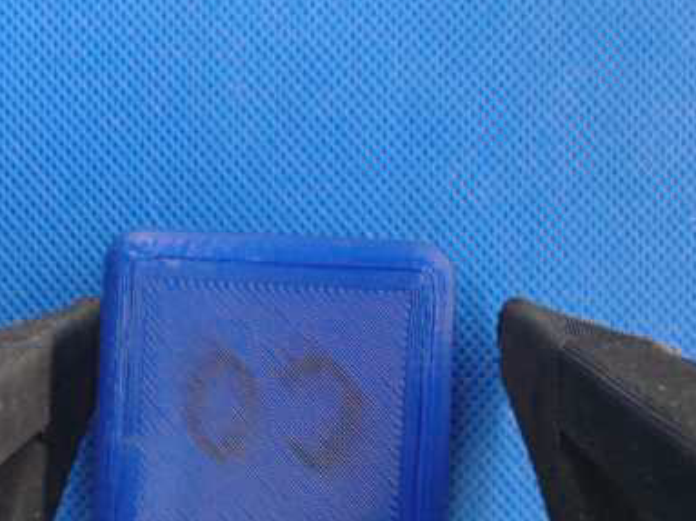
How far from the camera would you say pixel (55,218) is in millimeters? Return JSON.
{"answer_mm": 172}
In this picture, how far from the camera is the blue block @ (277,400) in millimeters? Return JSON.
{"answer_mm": 142}
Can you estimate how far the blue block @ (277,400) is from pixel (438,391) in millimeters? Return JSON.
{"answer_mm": 20}
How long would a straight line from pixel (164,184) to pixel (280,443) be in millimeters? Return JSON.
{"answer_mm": 50}
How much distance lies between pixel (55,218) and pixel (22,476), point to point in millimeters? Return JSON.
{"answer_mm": 47}
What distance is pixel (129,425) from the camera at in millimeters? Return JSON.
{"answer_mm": 141}
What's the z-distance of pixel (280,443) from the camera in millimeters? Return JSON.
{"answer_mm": 142}
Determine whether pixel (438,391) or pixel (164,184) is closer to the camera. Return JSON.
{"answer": "pixel (438,391)"}
